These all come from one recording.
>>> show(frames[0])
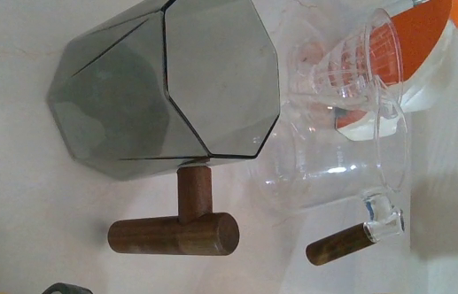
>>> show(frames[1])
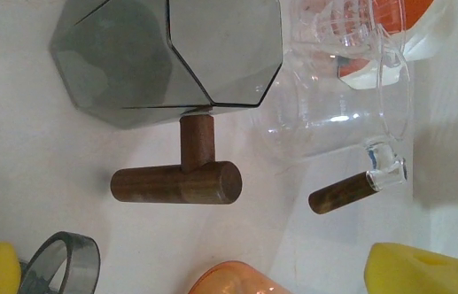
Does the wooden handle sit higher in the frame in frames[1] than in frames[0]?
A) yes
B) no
A
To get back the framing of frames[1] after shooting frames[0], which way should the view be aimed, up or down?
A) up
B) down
B
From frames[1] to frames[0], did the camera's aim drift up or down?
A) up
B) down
A
